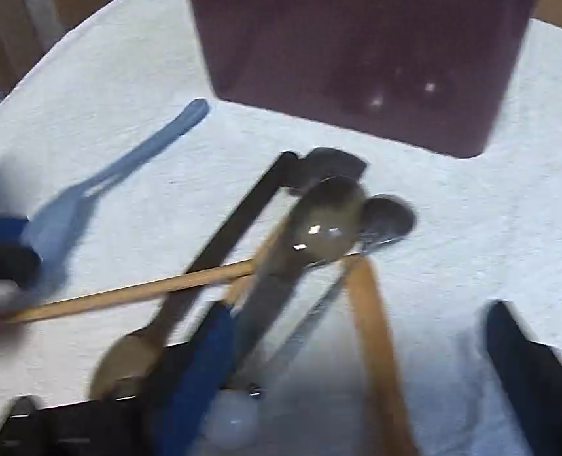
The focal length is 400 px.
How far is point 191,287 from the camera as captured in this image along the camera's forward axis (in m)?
0.173

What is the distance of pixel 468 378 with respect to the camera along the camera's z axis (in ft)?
0.441

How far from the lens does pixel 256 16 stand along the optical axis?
0.185 meters

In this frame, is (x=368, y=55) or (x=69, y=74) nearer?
(x=368, y=55)

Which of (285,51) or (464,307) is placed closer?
(464,307)

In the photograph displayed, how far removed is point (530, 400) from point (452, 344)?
74 millimetres

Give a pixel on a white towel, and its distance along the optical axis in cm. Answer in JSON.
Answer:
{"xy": [559, 213], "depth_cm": 16.8}

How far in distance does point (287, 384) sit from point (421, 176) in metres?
0.121

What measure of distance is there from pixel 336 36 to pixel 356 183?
0.072 meters

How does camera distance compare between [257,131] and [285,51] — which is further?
[257,131]

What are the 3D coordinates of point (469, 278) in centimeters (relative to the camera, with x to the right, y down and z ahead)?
(7.9, 2.3, 15.8)

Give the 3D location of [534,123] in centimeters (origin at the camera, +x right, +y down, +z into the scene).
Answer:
(15.4, -6.4, 20.6)

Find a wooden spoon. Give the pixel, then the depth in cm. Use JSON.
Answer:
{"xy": [395, 441], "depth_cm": 12.4}

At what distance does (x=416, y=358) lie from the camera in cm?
14.3

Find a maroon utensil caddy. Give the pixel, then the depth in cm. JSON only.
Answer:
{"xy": [362, 30], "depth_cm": 16.3}

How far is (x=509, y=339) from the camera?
8.6cm

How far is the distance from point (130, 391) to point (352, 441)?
0.285 ft

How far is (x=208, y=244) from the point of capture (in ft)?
0.607

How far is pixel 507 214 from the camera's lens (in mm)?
173

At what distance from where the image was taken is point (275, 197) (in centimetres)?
19.8
